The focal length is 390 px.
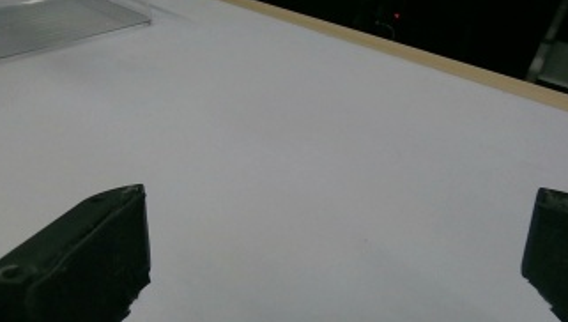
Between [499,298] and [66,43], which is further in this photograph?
[66,43]

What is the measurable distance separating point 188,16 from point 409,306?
1.437ft

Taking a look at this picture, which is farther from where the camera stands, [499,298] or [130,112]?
[130,112]

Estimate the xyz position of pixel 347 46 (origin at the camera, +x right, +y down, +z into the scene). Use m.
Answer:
(0.071, -0.127, 0.427)

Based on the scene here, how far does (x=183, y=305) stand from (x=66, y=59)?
0.997 ft

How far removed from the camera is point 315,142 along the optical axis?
0.28 m

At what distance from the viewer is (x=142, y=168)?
24.8cm

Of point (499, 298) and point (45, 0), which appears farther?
point (45, 0)

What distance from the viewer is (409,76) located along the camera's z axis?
1.220 ft

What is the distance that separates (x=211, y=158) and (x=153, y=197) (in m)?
0.05

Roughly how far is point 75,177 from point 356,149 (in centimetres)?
18.3

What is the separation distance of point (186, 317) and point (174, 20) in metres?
0.40

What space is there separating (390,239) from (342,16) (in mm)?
1480

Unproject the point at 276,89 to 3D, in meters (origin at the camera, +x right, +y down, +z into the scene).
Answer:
(-0.006, -0.063, 0.342)

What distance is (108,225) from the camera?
74 millimetres

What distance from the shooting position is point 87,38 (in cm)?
41.3

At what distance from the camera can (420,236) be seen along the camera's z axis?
0.688 feet

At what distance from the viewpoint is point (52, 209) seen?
216mm

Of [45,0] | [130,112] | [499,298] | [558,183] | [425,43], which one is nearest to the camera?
[499,298]

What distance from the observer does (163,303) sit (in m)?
0.17

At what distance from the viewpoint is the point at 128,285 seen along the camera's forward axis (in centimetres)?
8.1

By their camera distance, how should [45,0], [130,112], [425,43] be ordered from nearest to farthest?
1. [130,112]
2. [45,0]
3. [425,43]

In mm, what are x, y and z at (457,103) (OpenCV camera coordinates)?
(152, -50, 332)
